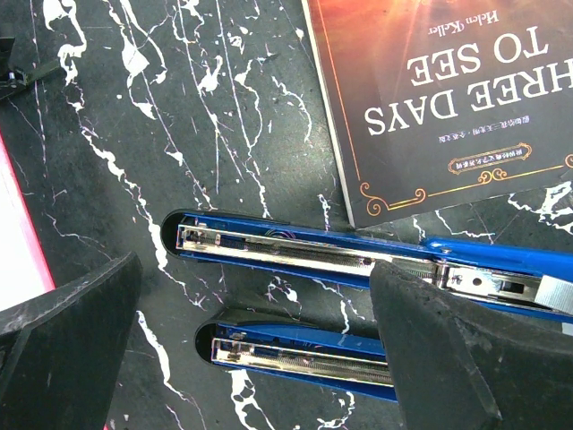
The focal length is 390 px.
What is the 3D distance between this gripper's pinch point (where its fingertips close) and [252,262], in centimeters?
5.3

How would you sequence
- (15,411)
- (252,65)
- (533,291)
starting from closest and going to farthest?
(15,411) < (533,291) < (252,65)

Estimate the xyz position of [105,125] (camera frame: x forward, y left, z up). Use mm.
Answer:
(227, 110, 54)

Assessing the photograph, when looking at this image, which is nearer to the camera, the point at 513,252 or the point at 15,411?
the point at 15,411

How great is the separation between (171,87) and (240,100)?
0.137 ft

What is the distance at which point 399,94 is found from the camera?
0.638ft

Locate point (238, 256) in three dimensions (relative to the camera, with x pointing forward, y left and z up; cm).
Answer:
(20.0, 2.5, -2.2)

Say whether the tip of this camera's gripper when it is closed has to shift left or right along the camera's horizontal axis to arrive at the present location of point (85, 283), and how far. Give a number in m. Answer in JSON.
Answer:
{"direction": "left", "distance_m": 0.045}

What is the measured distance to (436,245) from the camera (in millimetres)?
203

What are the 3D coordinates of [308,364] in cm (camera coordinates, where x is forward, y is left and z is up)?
(20.1, -1.1, -7.7)

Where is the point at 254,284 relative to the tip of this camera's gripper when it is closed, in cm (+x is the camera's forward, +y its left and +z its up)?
(7.7, 0.6, -2.1)

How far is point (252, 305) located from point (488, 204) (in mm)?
140

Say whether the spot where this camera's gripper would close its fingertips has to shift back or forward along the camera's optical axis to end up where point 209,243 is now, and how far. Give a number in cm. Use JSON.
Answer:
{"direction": "forward", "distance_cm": 5.1}

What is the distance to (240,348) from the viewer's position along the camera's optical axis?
0.665 ft

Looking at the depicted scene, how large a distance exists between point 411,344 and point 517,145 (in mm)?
133

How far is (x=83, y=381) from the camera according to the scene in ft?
0.323

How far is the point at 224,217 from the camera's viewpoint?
210 mm

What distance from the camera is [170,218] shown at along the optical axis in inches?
7.94

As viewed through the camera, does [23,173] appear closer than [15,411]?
No

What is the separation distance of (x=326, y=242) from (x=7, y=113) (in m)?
0.215

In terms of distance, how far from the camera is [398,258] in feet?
0.633

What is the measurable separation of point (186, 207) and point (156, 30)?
0.103 metres

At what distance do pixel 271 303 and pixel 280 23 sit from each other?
15.6 cm

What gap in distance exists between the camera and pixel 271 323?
21.5 cm

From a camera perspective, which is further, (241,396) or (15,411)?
(241,396)

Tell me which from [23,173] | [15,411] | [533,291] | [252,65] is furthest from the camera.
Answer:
[23,173]

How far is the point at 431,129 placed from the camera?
19.6 cm
